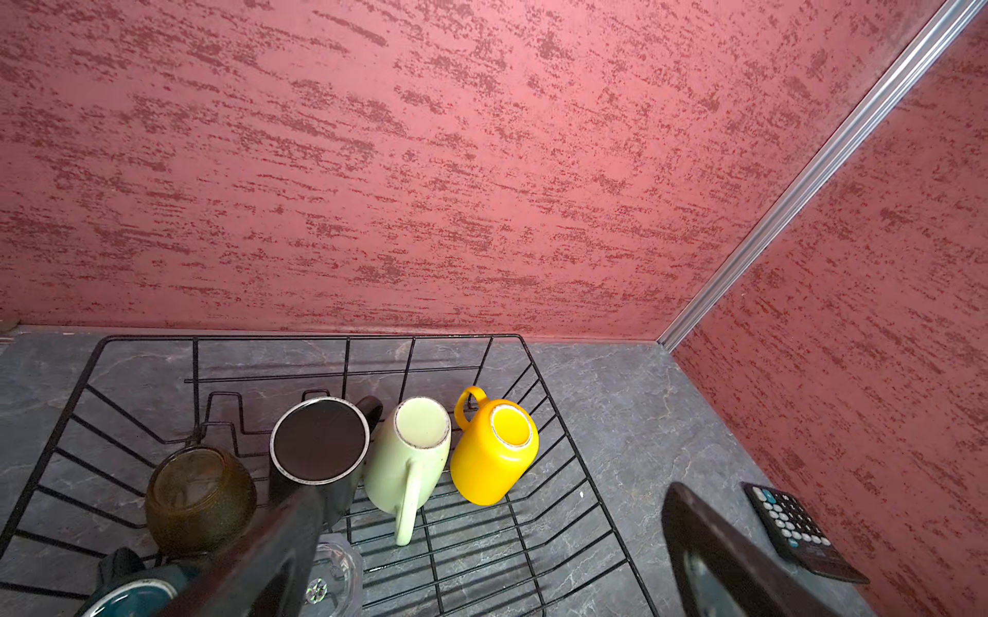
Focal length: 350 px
1. Looking at this photo, which side of the pale green mug located at (412, 455) holds the amber tumbler located at (201, 497), left or right?
(1) right
(2) left
2
2. From the camera's view, a person staring at the amber tumbler located at (201, 497) hears 'look at the pale green mug located at (412, 455)'. Which way do they turn, right or left?
(1) left
(2) right
2
3. If the picture were gradually cropped from its left side, which of the yellow mug located at (495, 450) or the black mug located at (319, 440) would survive longer?
(1) the yellow mug
(2) the black mug
1
4. If the image were flipped horizontally, which would be further left, the black mug located at (319, 440) or the yellow mug located at (495, 450)?
(1) the black mug
(2) the yellow mug
2
